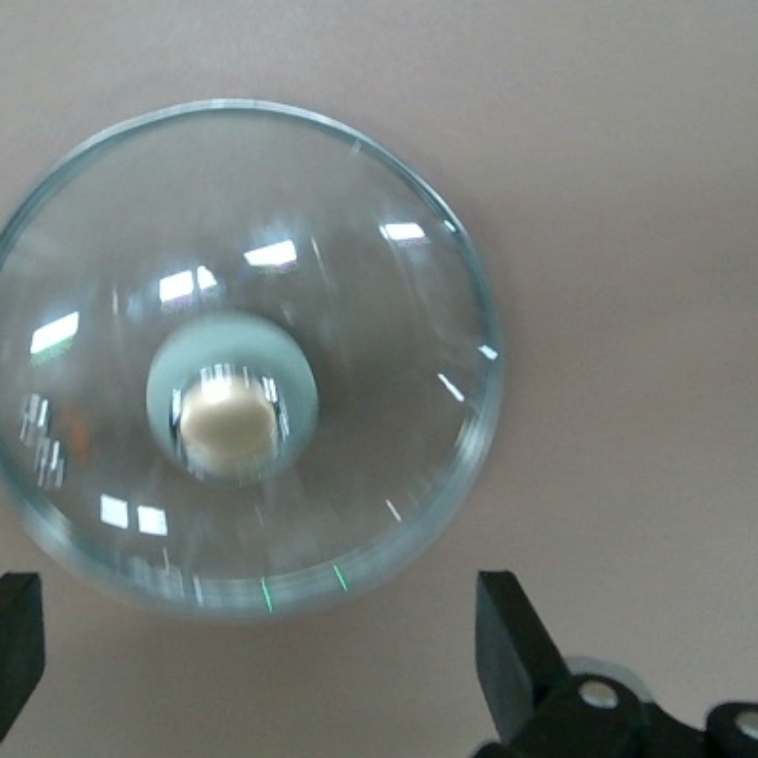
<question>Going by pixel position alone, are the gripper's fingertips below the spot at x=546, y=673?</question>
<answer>no</answer>
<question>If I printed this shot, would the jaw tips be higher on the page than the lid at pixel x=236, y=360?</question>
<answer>no</answer>
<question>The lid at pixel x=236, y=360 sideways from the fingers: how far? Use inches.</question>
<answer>0.8 in to the left</answer>
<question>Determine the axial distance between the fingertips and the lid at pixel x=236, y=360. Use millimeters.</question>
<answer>156 mm</answer>
